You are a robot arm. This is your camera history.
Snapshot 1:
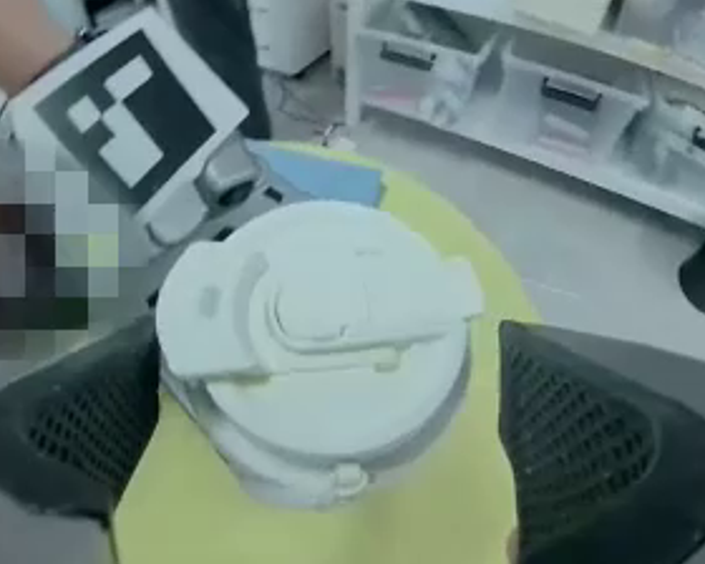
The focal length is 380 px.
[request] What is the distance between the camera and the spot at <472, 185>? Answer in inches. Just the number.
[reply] 49.3
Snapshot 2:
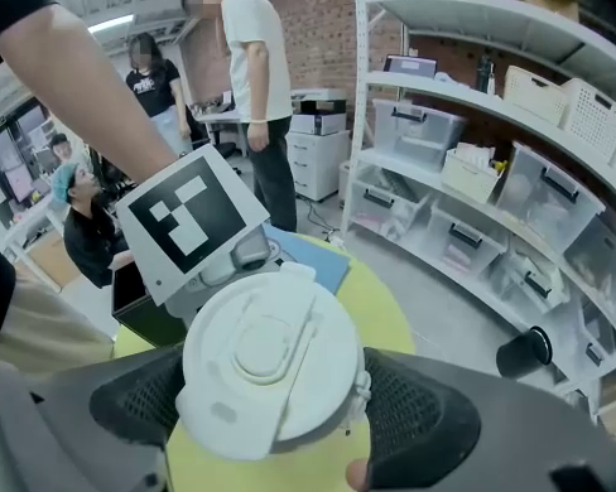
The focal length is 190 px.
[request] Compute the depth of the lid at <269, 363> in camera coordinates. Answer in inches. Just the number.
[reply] 2.4
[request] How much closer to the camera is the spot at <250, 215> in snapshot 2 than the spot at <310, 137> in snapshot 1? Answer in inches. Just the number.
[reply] 48.9
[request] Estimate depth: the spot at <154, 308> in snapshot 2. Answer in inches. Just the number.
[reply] 6.8
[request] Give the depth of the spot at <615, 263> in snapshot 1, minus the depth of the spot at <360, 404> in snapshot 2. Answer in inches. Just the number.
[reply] 41.0
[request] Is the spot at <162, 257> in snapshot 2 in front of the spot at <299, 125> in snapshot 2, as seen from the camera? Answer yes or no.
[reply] Yes.
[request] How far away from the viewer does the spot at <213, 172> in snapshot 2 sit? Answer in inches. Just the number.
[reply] 4.1
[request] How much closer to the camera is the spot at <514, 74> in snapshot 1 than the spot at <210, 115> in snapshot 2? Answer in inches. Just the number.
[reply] 50.9
